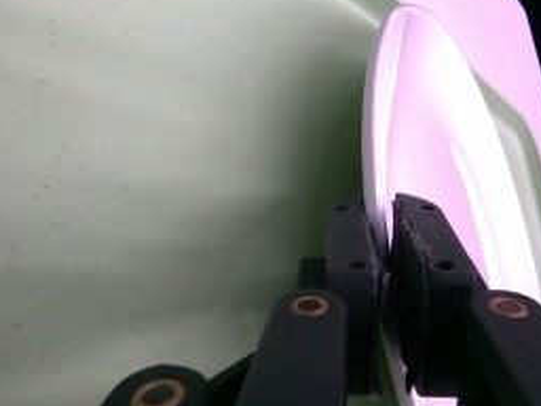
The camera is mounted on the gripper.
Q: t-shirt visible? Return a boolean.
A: False
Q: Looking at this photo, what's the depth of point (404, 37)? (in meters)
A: 0.178 metres
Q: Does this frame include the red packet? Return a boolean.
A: False
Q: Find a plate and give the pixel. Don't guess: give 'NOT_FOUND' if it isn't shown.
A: (440, 121)
